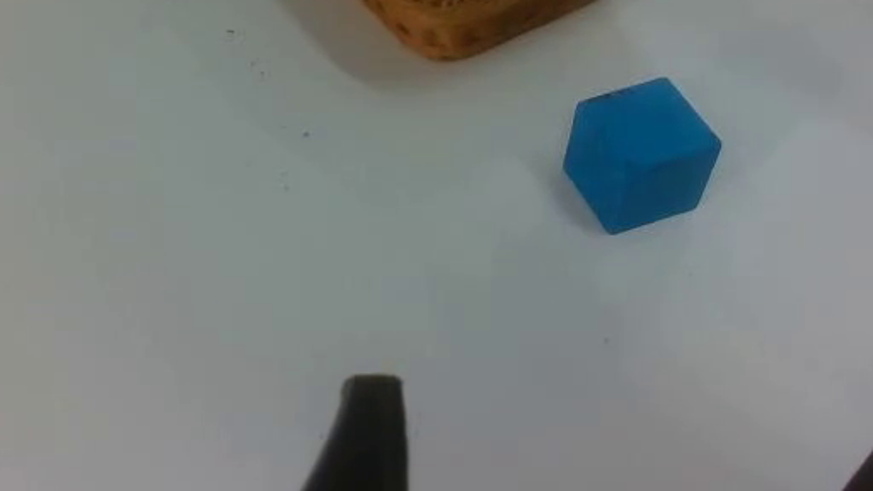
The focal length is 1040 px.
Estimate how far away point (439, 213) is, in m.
0.53
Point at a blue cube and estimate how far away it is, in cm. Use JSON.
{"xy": [643, 152], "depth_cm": 49.0}
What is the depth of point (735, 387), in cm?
46.4
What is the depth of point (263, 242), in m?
0.52
